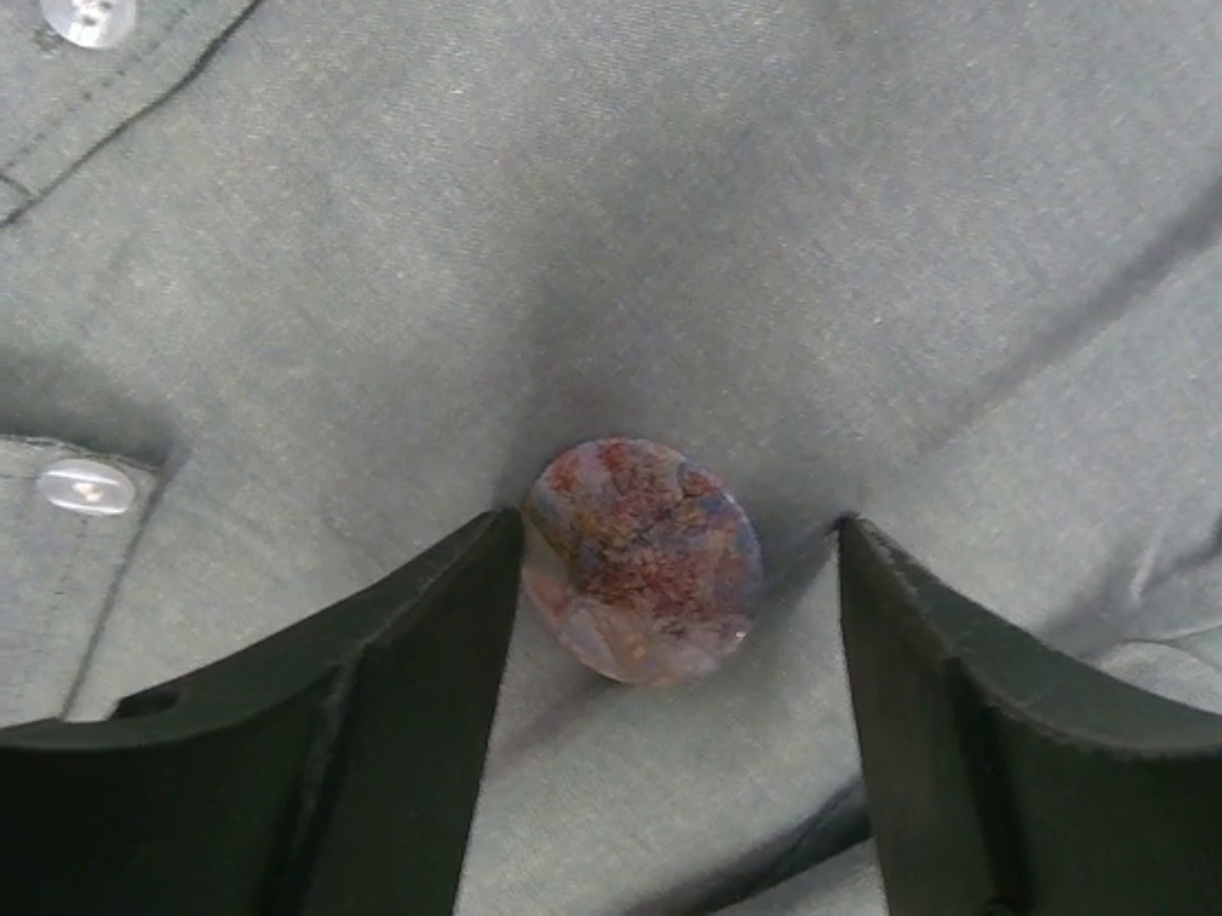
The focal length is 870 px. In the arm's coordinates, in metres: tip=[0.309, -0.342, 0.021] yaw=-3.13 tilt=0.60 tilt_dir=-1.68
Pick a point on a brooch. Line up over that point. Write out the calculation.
Brooch: at (644, 562)
Going straight down, the gripper lands at: (676, 533)
Gap right in the picture: about -0.005 m
Gap up in the picture: about -0.005 m
Picture right, in the arm's axes = (cos(yaw), sin(yaw)) = (cos(-3.13), sin(-3.13)) = (-1.000, -0.012)
Picture up, in the arm's axes = (-sin(yaw), cos(yaw)) = (0.012, -1.000)
Move = gap right * picture right + gap up * picture up = -0.005 * (-1.000, -0.012) + (-0.005) * (0.012, -1.000) = (0.005, 0.005) m
Target = tip + move = (0.309, -0.342) + (0.005, 0.005) = (0.314, -0.337) m
Length of the move = sqrt(0.005^2 + 0.005^2) = 0.007 m
Lined up before the move (within 0.02 m)? 0.007 < 0.02, so yes
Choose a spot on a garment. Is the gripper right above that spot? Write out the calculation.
Garment: at (932, 163)
Going straight down, the gripper lands at: (676, 533)
Gap right in the picture: about 0.042 m
Gap up in the picture: about 0.062 m
Picture right, in the arm's axes = (cos(yaw), sin(yaw)) = (cos(-3.13), sin(-3.13)) = (-1.000, -0.012)
Picture up, in the arm's axes = (-sin(yaw), cos(yaw)) = (0.012, -1.000)
Move = gap right * picture right + gap up * picture up = 0.042 * (-1.000, -0.012) + 0.062 * (0.012, -1.000) = (-0.041, -0.063) m
Target = tip + move = (0.309, -0.342) + (-0.041, -0.063) = (0.268, -0.405) m
Length of the move = sqrt((-0.041)^2 + (-0.063)^2) = 0.075 m
Lined up (within 0.02 m)? 0.075 >= 0.02, so no
